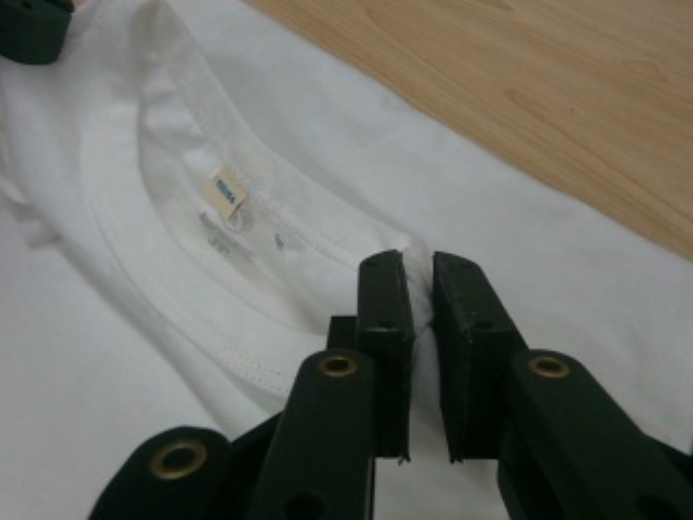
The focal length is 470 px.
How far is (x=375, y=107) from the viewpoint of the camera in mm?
196

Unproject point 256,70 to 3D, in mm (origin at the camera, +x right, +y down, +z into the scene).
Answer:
(-40, -85, 213)

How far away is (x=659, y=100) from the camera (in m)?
0.202

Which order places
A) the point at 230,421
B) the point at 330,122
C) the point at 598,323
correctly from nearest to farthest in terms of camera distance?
the point at 230,421, the point at 598,323, the point at 330,122

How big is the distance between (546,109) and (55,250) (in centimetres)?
20.8

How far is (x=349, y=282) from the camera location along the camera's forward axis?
0.116 metres

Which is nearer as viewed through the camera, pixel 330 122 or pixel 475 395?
pixel 475 395

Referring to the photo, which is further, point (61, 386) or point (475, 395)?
point (61, 386)

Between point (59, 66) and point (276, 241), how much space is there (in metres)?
0.099

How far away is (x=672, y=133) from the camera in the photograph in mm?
192

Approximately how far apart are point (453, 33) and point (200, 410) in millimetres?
207

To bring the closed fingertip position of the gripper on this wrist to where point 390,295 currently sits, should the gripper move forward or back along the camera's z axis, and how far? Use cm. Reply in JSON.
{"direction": "back", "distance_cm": 2.7}

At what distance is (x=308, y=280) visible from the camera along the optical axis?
0.420 feet

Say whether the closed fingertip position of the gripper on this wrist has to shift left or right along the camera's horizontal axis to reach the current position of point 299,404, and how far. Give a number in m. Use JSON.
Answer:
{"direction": "left", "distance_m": 0.022}

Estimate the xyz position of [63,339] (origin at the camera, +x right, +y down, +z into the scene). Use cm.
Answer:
(-9.4, 2.7, 16.3)

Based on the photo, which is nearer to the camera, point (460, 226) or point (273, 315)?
point (273, 315)

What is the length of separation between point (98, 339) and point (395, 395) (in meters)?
0.125

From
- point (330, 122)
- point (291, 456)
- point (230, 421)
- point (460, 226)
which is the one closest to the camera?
point (291, 456)

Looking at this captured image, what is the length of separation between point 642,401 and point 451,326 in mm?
86

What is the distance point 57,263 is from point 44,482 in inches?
2.98

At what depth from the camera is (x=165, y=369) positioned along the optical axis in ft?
0.509

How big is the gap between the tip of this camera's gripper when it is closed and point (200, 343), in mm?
59

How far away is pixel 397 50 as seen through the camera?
0.228m

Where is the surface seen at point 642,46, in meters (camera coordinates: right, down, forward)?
(0.145, -0.105, 0.221)

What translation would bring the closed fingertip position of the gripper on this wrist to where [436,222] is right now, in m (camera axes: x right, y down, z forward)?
(0.018, -0.021, 0.062)

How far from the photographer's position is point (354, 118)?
197 mm

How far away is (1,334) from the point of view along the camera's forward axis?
0.543ft
